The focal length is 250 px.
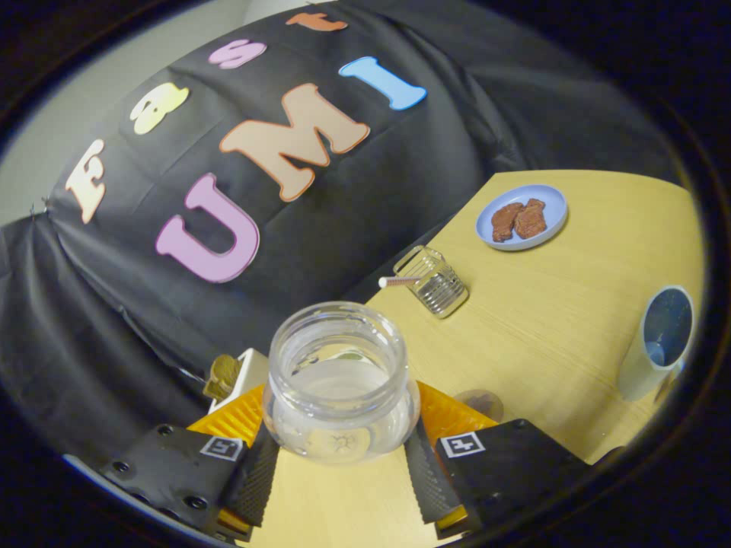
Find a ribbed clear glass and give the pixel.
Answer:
(437,283)

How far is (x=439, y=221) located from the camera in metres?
0.716

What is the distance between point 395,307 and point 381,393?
409 mm

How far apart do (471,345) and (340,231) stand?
18.88 inches

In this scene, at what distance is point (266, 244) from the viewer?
24.54 inches

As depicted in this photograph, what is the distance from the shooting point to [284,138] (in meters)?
0.553

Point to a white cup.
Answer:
[659, 342]

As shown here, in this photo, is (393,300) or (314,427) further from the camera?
(393,300)

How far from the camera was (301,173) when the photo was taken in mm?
594

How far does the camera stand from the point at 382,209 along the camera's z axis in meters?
0.673

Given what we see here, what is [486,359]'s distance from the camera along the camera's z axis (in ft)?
0.891

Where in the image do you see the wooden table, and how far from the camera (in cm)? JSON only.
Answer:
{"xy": [538, 320], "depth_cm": 26.2}

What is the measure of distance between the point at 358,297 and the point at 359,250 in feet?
0.523

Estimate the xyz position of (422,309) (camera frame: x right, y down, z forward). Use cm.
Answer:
(10.3, 7.1, 43.1)

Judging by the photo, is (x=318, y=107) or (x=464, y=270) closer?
(x=464, y=270)

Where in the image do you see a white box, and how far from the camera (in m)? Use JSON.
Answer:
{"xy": [248, 369], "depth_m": 0.372}

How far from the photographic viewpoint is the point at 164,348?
56.5 centimetres

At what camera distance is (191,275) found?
58.2 centimetres

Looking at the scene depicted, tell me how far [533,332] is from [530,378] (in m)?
0.071

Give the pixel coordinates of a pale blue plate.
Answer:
[557,200]

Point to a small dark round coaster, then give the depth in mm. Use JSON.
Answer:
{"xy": [480, 403], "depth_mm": 225}

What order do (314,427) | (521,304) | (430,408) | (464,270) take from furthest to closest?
1. (464,270)
2. (521,304)
3. (430,408)
4. (314,427)

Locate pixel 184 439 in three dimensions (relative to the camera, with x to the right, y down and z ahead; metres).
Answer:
(-0.067, 0.071, 0.053)
